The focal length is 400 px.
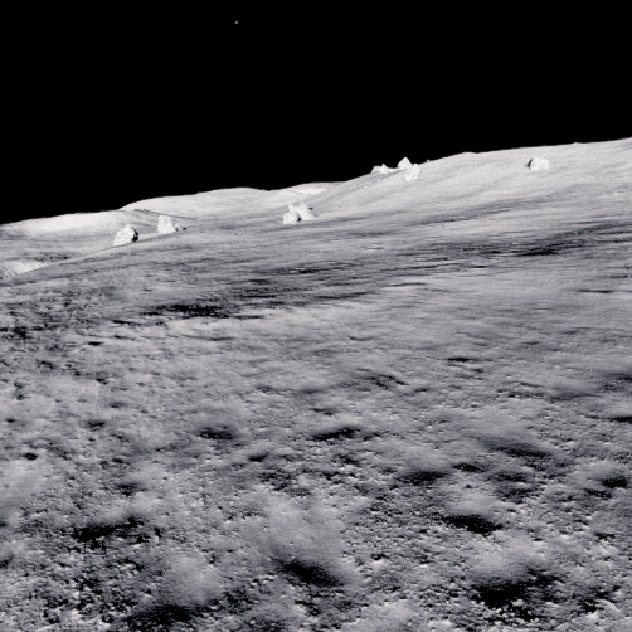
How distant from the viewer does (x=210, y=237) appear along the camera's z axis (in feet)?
217

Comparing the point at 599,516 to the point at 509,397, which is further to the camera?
the point at 509,397

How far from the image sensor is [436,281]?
65.5 ft

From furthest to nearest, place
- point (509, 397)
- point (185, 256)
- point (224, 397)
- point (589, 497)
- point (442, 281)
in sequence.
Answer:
point (185, 256), point (442, 281), point (224, 397), point (509, 397), point (589, 497)

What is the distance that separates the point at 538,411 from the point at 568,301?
8250 millimetres

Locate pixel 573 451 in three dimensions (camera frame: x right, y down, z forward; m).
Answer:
(4.32, 2.28, 6.57)

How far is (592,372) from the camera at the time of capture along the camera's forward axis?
909cm

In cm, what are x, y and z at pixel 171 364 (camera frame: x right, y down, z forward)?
(-471, 161, 1322)

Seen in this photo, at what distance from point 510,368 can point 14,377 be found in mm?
15727

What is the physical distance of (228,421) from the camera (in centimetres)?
910

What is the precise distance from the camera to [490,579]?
4593 millimetres

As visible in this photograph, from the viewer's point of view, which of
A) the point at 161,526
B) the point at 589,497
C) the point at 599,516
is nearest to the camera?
the point at 599,516

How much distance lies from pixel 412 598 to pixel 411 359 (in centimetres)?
710

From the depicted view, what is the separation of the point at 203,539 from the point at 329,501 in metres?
1.93

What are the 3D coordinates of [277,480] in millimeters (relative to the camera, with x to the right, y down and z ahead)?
(-659, 2852, 6865)

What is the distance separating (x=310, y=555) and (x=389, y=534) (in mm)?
1125

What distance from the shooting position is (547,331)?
464 inches

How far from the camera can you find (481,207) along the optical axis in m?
54.7

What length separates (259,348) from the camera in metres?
13.7

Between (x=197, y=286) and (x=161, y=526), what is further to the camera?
(x=197, y=286)

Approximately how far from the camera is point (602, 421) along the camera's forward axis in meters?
7.27

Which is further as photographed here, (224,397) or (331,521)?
(224,397)

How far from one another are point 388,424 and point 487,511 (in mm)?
2751
